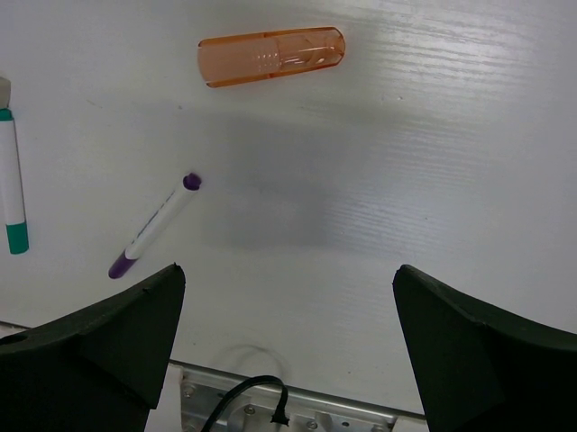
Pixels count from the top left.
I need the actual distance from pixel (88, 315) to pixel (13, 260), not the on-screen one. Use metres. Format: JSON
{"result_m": 0.298}
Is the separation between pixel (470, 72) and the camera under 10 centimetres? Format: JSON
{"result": false}
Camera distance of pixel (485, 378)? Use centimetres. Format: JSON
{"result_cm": 8.0}
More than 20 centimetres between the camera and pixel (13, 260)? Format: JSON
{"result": true}
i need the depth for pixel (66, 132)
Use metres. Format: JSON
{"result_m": 0.252}
